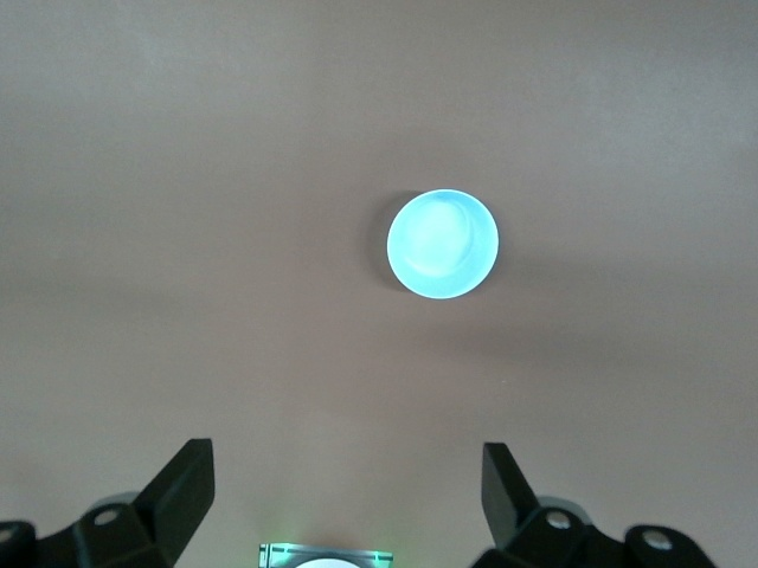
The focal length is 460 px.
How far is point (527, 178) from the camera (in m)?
0.515
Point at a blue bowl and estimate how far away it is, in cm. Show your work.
Location: (443, 241)
Edges: (387, 244), (498, 244)
Apparent span = 498 - 387 = 111 px
Real span ≈ 12.0 cm
Distance = focal length * real span / apparent span = 460 * 12.0 / 111 = 49.7 cm
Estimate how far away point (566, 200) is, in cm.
52.4
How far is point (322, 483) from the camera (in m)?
0.639
